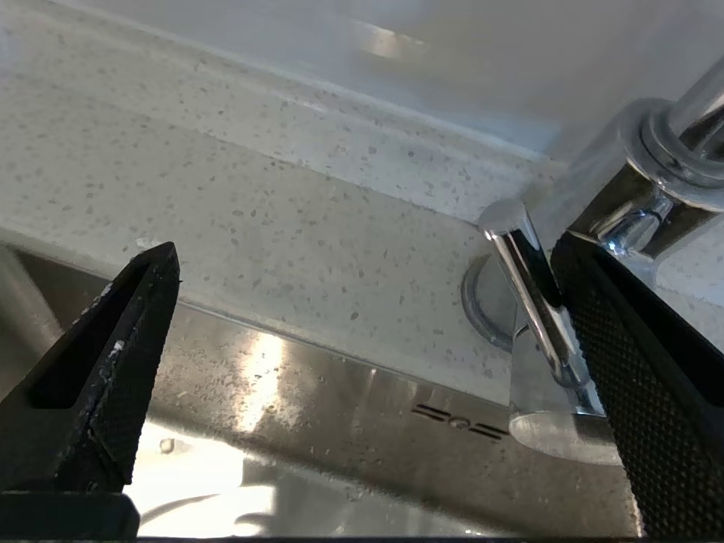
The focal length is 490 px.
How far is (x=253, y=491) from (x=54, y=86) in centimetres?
32.5

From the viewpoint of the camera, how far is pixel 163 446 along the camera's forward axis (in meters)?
0.40

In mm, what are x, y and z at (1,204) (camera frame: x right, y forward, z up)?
(-192, 248, 36)

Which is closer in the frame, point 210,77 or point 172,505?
point 210,77

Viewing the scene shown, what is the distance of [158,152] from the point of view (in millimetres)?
291

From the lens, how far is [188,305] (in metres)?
0.25

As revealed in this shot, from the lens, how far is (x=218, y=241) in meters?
0.27

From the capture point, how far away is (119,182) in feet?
0.91

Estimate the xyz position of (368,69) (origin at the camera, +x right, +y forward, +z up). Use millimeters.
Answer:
(3, 250, 102)

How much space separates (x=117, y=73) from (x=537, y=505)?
39.4 centimetres

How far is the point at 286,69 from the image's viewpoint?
257mm

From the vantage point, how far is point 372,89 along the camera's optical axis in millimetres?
260

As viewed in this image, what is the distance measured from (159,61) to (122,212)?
8.5 cm

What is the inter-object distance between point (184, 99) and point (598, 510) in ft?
1.23

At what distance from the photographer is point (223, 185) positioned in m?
0.29

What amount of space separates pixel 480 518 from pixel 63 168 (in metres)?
0.40

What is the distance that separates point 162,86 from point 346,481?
1.076 feet

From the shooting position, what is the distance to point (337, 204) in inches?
11.75

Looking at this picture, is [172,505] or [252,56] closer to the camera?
[252,56]

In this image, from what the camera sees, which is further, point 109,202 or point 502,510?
point 502,510

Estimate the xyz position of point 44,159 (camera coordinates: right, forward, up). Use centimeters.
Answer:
(-18.1, 26.8, 6.4)
